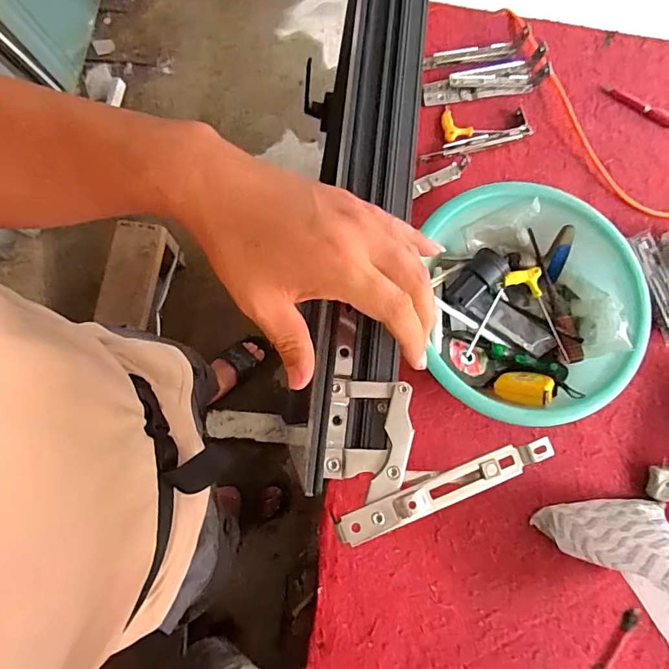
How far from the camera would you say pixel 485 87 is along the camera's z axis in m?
0.798

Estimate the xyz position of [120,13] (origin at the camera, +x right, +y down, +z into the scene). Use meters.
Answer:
(-0.805, -1.200, 1.744)

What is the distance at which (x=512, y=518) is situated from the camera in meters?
0.648

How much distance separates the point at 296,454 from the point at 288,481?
8.5cm

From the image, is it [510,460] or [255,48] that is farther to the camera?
[255,48]

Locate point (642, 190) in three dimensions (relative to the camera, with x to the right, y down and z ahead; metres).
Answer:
(0.502, -0.233, 0.784)

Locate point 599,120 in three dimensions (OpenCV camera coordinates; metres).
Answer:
(0.444, -0.359, 0.808)

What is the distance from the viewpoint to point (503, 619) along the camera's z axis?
2.033ft

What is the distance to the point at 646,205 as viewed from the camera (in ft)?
2.551

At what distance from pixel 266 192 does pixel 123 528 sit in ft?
0.832

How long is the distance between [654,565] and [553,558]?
6.83 inches

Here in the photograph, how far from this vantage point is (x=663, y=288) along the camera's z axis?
0.727 metres

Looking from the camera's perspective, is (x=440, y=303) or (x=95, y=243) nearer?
(x=440, y=303)

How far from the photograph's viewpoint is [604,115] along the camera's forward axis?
31.80 inches

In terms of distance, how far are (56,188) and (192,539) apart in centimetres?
44.2

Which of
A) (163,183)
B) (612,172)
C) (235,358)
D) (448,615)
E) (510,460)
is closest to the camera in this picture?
(163,183)

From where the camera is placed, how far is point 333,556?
2.019 feet

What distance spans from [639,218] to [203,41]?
167.9cm

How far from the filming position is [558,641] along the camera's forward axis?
24.45 inches

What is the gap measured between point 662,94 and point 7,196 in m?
0.989

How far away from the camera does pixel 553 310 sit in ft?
2.271

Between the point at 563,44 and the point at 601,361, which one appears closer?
the point at 601,361

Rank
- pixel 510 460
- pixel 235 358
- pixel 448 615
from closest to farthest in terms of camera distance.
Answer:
pixel 510 460
pixel 448 615
pixel 235 358
